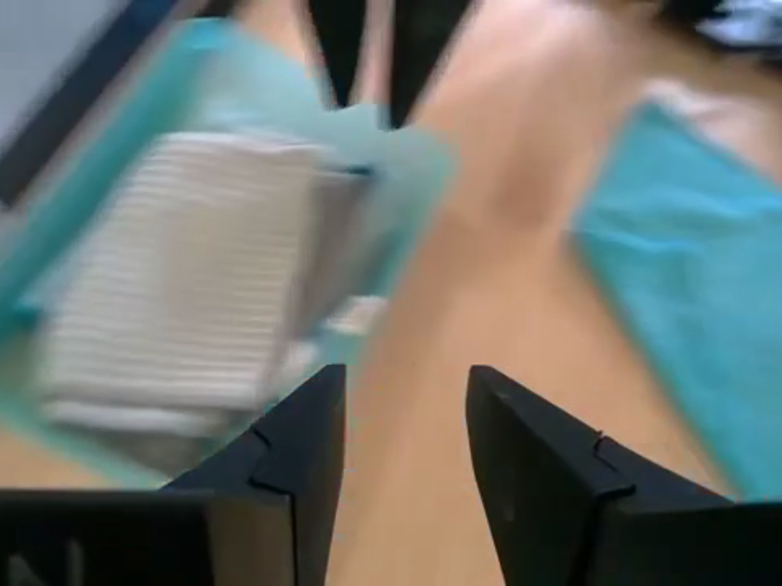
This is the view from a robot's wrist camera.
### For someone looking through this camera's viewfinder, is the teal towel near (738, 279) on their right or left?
right

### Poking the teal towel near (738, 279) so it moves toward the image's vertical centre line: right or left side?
right

